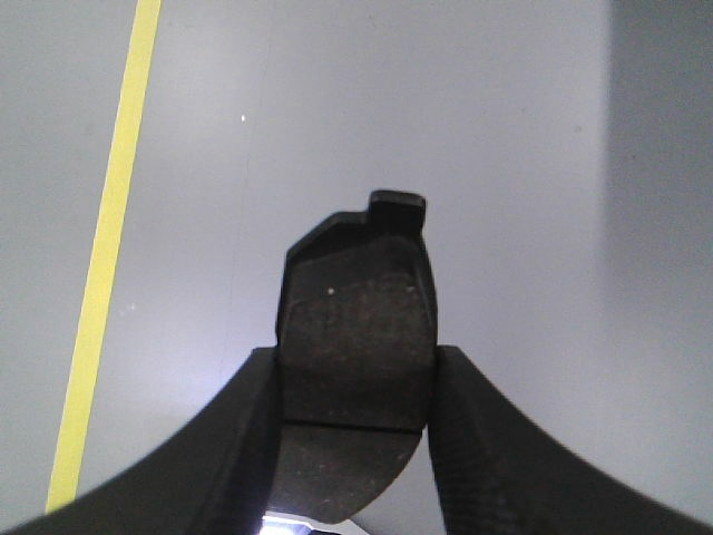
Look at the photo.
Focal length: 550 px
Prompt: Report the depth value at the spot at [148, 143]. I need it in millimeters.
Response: 1186

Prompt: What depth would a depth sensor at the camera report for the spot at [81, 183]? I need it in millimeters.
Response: 1177

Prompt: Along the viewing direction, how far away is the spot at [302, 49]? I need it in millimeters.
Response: 1206

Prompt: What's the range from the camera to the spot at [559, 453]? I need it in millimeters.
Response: 83

